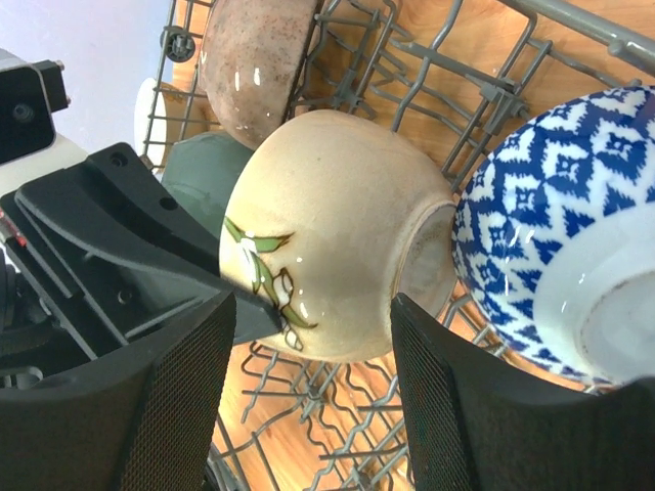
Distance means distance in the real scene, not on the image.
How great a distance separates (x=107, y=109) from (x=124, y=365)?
66.7 centimetres

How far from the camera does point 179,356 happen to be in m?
0.094

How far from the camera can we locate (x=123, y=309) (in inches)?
7.80

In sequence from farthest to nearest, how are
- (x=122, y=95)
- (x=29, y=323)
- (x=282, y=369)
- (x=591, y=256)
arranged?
(x=122, y=95)
(x=282, y=369)
(x=29, y=323)
(x=591, y=256)

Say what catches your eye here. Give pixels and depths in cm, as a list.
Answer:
- blue-patterned bowl (616, 215): 13.0 cm

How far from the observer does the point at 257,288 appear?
0.562 feet

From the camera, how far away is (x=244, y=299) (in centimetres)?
17.0

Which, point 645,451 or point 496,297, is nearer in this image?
point 645,451

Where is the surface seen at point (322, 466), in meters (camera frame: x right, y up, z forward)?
(-0.004, -0.208, 0.412)

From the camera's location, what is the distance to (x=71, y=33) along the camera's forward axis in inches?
23.03

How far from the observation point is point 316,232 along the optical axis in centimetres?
16.0

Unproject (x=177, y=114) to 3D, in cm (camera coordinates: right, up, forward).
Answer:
(-16.4, 14.4, 48.0)

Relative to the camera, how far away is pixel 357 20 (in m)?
0.330

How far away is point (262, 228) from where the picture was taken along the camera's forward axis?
165 mm

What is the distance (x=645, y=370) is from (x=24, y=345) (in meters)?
0.292

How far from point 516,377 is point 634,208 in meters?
0.084

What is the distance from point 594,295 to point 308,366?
0.319 metres

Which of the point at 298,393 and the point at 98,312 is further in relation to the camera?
the point at 298,393
